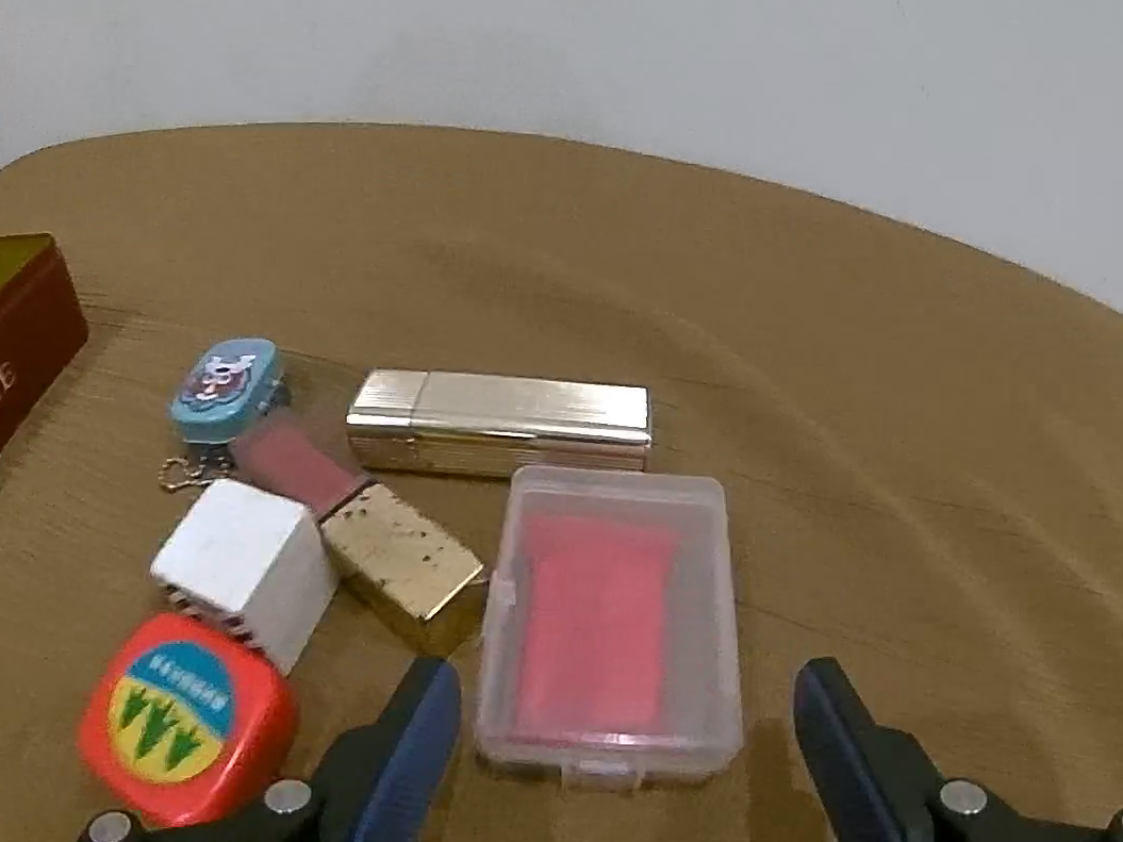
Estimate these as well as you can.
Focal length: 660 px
the long gold case at pixel (502,418) how wide
(Unit: cm) Just the number. 2.8
Which is nearest the camera out of the white cube at pixel (246,568) and the blue trinket at pixel (226,386)? white cube
Which is closest to the camera between the small gold block at pixel (401,568) and the long gold case at pixel (502,418)? small gold block
If I'm looking through this camera, how far away is the orange tape measure at pixel (188,717)? (Unit: cm) Just the number. 10.4
depth from camera for the pink insert at pixel (609,623)
(Unit: cm) Just the number. 13.1
